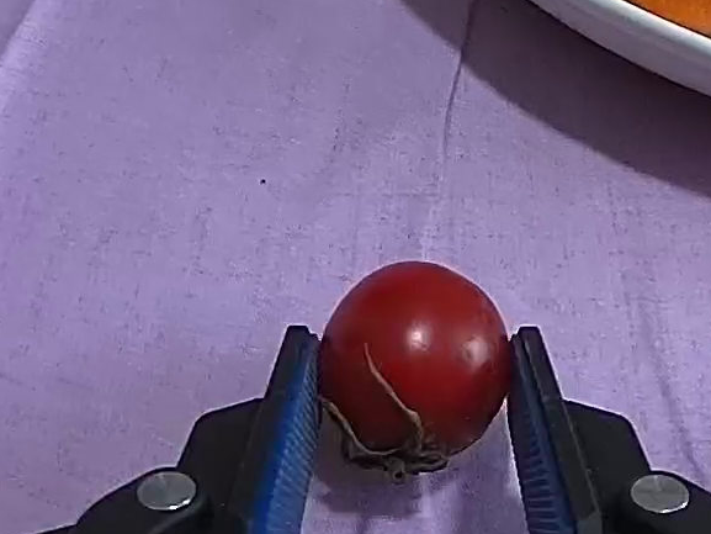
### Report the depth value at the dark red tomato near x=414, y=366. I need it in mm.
106

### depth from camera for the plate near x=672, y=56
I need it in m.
0.159

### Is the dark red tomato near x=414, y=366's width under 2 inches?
Yep

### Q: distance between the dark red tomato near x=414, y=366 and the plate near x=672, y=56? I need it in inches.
3.7

